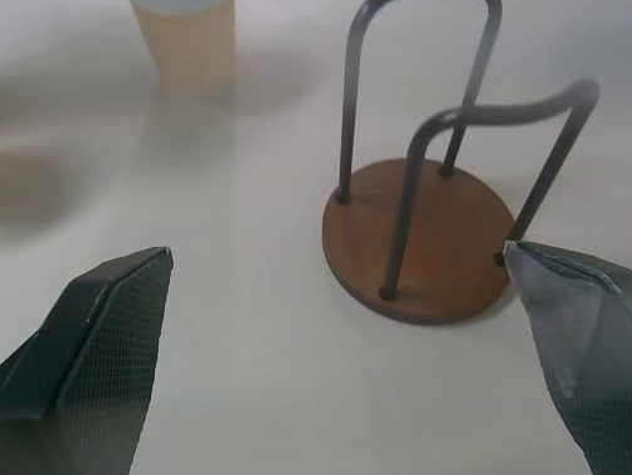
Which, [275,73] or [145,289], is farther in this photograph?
[275,73]

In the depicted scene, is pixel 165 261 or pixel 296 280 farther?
pixel 296 280

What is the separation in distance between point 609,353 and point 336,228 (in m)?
0.208

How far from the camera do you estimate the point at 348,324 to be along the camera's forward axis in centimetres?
25.3

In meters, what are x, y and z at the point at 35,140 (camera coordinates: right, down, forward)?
(-0.189, -0.065, 0.323)

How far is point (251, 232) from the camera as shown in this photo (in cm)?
28.4

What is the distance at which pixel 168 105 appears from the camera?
348 millimetres

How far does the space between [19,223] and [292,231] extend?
16.2 centimetres

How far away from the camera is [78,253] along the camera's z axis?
0.275m

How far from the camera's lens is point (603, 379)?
7.5 cm

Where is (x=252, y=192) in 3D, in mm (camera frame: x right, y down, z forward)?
(-39, -28, 302)

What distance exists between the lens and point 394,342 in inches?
9.75

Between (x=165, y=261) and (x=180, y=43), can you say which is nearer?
(x=165, y=261)

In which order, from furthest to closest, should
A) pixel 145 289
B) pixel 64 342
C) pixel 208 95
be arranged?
1. pixel 208 95
2. pixel 145 289
3. pixel 64 342

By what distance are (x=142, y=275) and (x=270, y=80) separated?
309mm

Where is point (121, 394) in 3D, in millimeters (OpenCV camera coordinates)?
(-29, 23, 72)

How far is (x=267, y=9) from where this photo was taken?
16.52 inches

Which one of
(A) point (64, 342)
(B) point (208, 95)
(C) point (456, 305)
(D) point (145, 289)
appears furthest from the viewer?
(B) point (208, 95)

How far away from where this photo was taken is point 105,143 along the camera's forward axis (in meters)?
0.324

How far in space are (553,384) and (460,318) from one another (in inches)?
6.45

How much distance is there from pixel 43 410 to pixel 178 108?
319 mm

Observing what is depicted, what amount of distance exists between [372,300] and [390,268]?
22 millimetres

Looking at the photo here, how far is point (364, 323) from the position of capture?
0.832 ft
